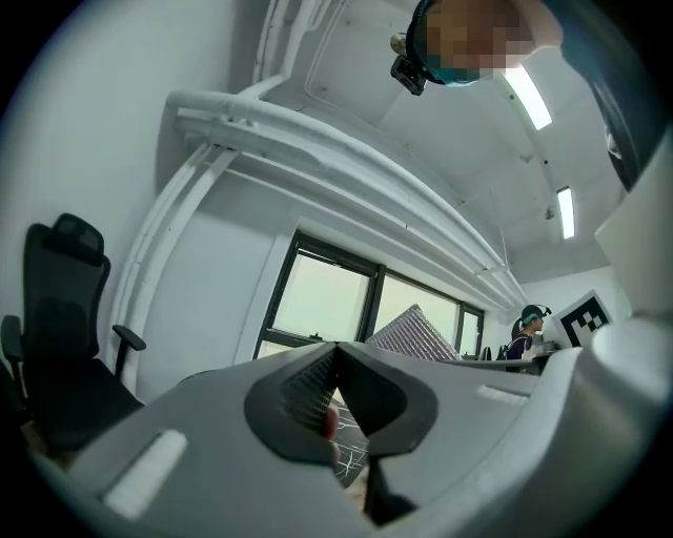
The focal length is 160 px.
Point [241, 313] vs point [359, 229]: is the first one farther from the camera?
=> No
depth from camera for point [223, 222]
=> 91cm
How far back from the lens is point [228, 280]?
=> 87cm
How far off is point [417, 145] from whoever took this picture?
=> 154cm
What distance separates point [344, 281] from the camera?
=> 151cm
What distance is there between point [344, 281] and point [289, 172]?
=> 104cm
Please report the distance between the lens and point [289, 172].
=> 103cm
Kindly provide the distance between point [359, 229] and point [228, 280].
=> 102cm
